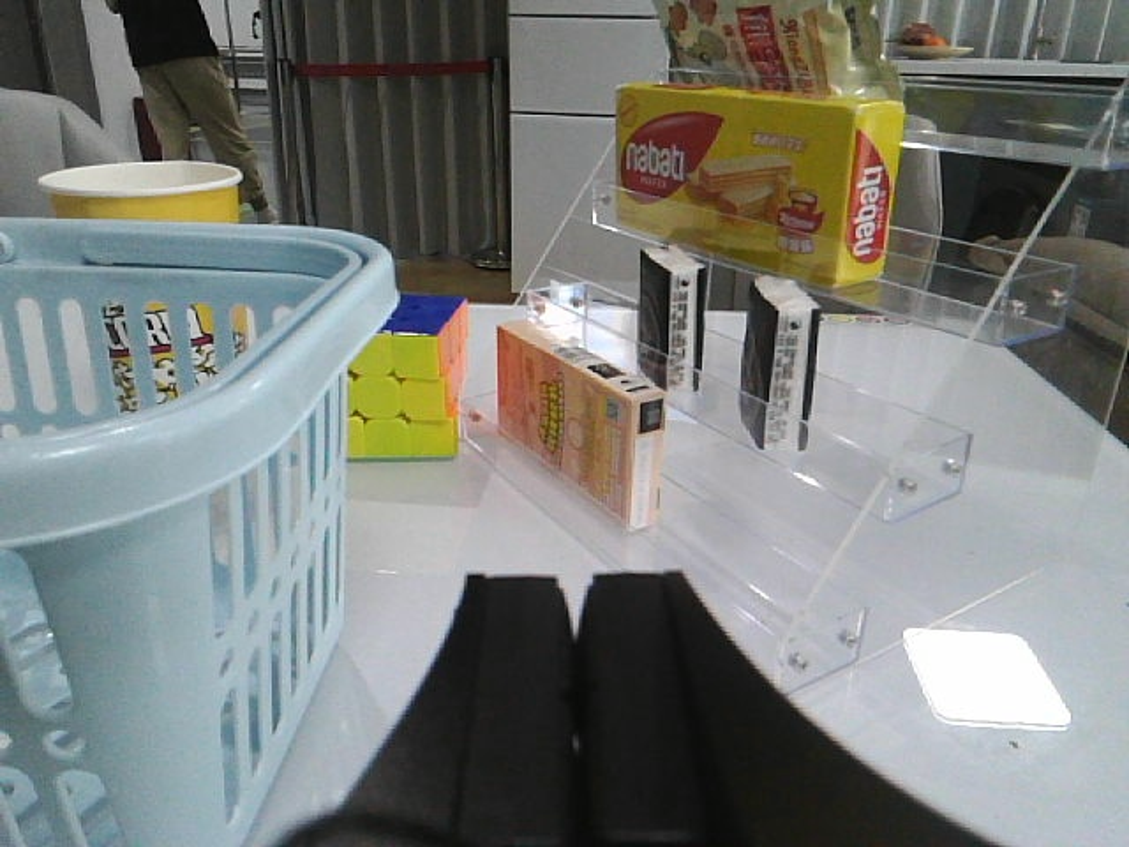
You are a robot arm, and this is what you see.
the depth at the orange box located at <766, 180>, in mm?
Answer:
The orange box located at <766, 180> is at a depth of 470 millimetres.
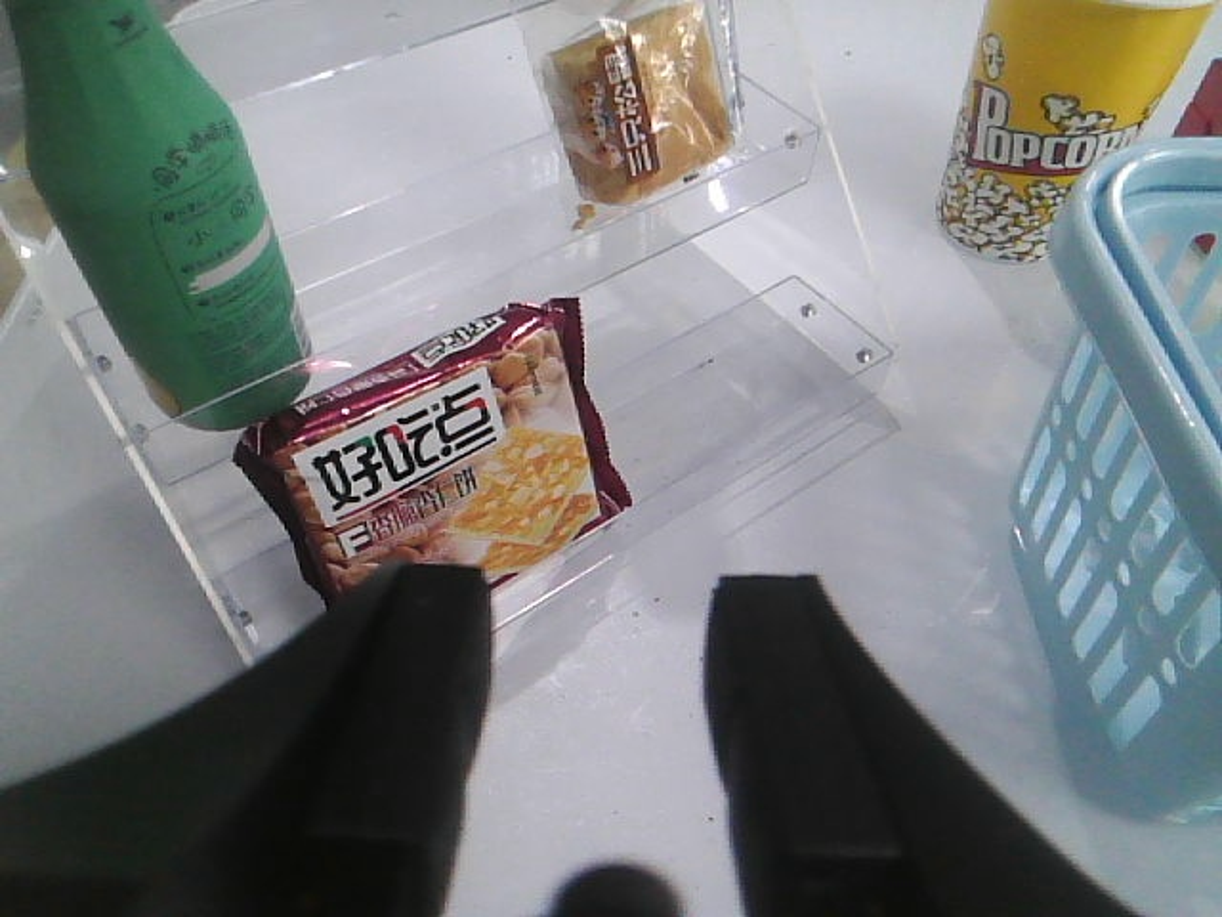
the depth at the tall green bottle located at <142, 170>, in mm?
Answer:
The tall green bottle located at <142, 170> is at a depth of 287 millimetres.
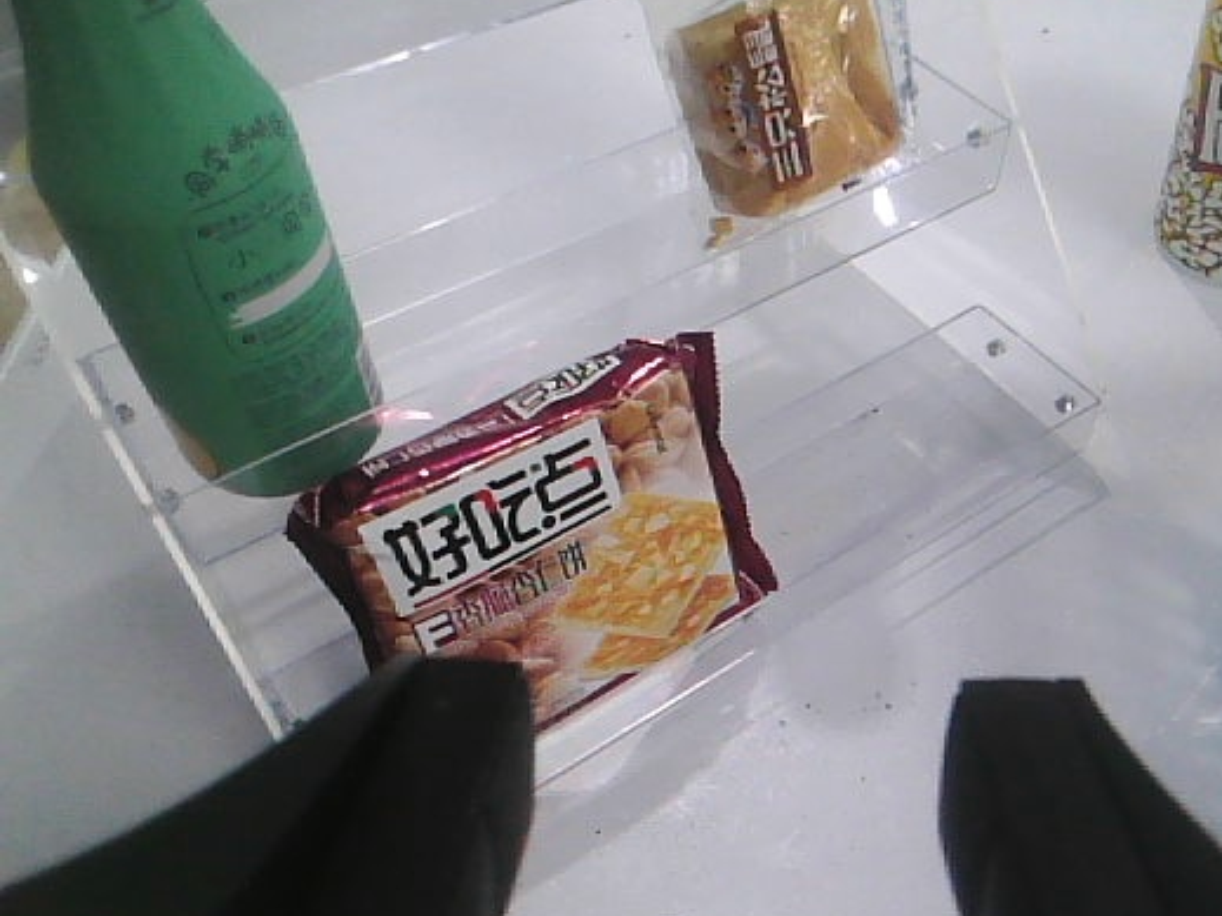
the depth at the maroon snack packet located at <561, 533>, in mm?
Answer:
The maroon snack packet located at <561, 533> is at a depth of 375 millimetres.
